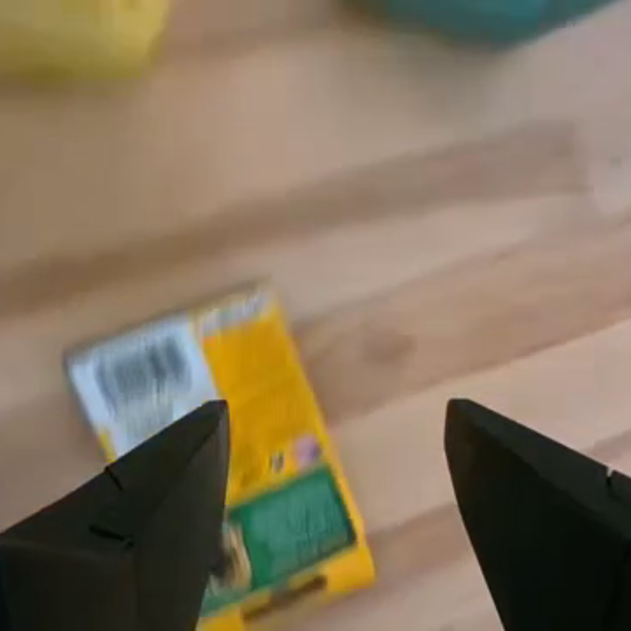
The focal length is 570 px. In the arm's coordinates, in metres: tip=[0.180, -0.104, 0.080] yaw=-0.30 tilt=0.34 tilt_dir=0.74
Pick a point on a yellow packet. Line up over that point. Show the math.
Yellow packet: at (267, 397)
Spot straight below the gripper: (276, 362)
Gap right in the picture ≈ -0.004 m
Gap up in the picture ≈ -0.012 m
Picture right, in the arm's axes = (cos(yaw), sin(yaw)) = (cos(-0.30), sin(-0.30)) = (0.955, -0.296)
Picture up, in the arm's axes = (-sin(yaw), cos(yaw)) = (0.296, 0.955)
Move = gap right * picture right + gap up * picture up = -0.004 * (0.955, -0.296) + (-0.012) * (0.296, 0.955) = (-0.007, -0.010) m
Target = tip + move = (0.180, -0.104) + (-0.007, -0.010) = (0.173, -0.114) m
Length of the move = sqrt((-0.007)^2 + (-0.010)^2) = 0.012 m
Lined up already (within 0.02 m)? 0.012 < 0.02, so yes
